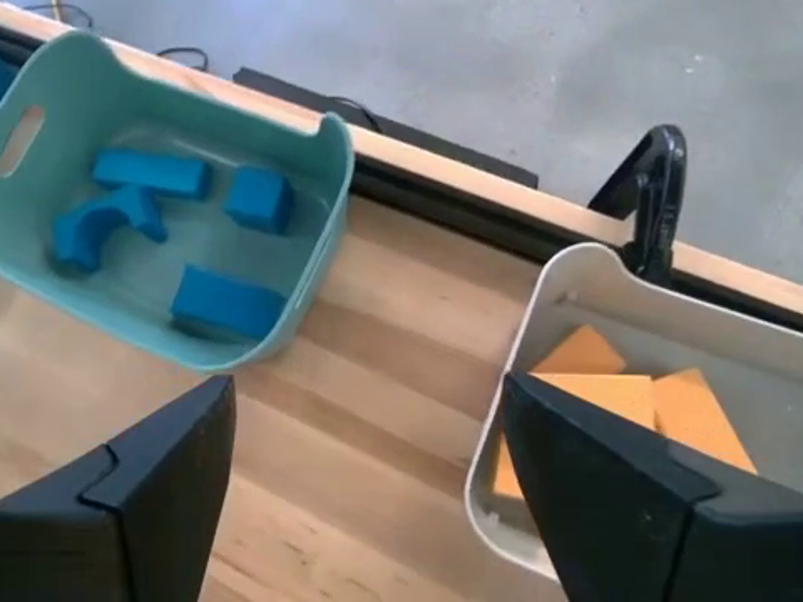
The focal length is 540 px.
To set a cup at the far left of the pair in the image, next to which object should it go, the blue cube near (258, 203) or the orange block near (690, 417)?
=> the blue cube
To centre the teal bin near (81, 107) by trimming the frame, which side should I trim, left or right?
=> right
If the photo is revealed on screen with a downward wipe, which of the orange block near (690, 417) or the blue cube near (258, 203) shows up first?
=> the blue cube
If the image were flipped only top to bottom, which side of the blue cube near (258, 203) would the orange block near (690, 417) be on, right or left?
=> right
